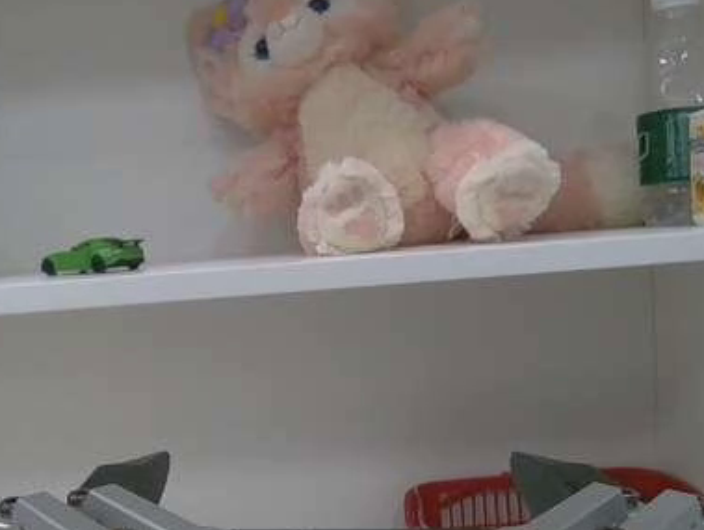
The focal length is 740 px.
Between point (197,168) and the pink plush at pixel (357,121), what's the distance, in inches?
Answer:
7.2 inches
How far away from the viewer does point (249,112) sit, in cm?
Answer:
61.3 centimetres
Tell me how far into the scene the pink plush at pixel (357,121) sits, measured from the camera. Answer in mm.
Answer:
567 millimetres
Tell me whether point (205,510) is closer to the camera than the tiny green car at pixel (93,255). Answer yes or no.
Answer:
no
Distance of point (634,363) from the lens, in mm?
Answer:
710 millimetres
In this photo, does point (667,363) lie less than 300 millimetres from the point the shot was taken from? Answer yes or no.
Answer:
no
